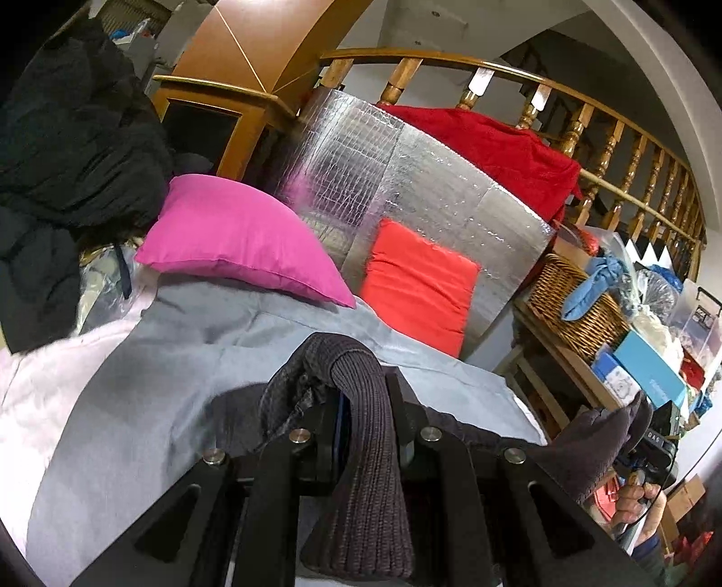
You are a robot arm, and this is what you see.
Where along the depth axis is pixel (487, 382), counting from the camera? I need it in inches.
30.6 in, roughly.
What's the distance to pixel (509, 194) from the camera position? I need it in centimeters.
Maybe 83.7 cm.
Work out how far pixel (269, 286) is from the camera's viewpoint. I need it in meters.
About 0.464 m from the camera.
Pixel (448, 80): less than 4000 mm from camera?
yes
